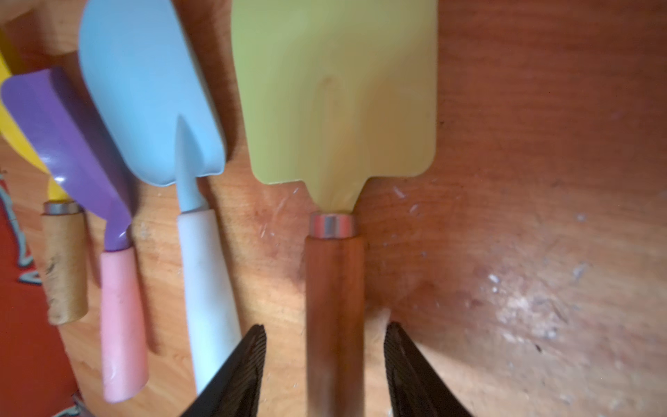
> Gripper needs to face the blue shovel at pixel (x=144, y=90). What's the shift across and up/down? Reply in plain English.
8.5cm left and 8.3cm up in the gripper's frame.
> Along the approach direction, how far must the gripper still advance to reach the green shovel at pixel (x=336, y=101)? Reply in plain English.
It's 3.0cm.
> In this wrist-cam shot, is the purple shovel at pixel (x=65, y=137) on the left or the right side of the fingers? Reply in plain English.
Left.
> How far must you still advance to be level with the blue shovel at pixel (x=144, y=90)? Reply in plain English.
5.5cm.
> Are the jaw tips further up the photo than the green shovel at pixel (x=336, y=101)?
No.
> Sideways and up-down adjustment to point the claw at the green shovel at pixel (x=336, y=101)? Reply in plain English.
Go 0.3cm right and 8.1cm up.
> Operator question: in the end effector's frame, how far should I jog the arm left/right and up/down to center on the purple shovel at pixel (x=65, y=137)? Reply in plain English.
Go 14.6cm left and 6.0cm up.
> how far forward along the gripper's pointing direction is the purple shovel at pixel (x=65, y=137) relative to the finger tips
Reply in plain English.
6.7cm from the fingertips.
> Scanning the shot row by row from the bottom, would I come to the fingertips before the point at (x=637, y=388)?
No.
